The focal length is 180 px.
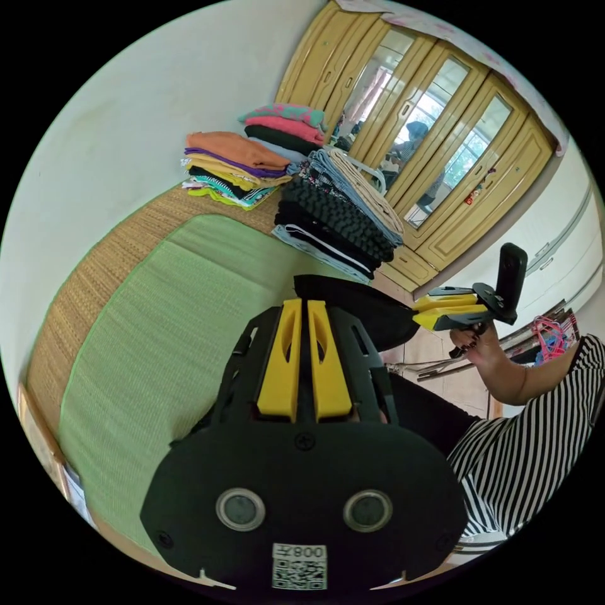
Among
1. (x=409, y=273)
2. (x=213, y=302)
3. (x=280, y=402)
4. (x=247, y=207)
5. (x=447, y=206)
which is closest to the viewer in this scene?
(x=280, y=402)

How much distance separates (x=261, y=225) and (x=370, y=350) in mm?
479

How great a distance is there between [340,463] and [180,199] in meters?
0.661

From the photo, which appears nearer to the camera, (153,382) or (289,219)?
(153,382)

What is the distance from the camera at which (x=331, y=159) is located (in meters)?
0.286

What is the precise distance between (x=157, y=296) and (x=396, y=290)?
133.9 centimetres

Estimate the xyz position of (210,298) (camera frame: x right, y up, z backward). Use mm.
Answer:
(-186, 21, -326)

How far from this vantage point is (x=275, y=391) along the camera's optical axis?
0.220 feet

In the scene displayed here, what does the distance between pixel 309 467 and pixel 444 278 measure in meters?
1.383

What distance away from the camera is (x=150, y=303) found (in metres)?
0.274

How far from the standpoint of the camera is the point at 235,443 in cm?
4.5

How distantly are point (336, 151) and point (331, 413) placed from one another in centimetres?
42.6

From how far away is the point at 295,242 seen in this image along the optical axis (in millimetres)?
453

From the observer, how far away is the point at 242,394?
0.065 meters

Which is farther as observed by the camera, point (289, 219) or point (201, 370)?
point (289, 219)

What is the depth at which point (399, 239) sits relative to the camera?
391 millimetres

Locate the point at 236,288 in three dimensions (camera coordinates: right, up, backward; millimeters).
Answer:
(-142, 41, -353)

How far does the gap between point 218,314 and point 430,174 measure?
108.4cm

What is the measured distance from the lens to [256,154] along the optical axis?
36.0 centimetres

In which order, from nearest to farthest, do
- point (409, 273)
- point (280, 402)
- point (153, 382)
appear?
point (280, 402)
point (153, 382)
point (409, 273)

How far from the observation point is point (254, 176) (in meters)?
0.378

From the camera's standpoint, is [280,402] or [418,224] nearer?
[280,402]

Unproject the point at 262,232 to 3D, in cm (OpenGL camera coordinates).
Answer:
(-11.3, 20.8, -45.0)
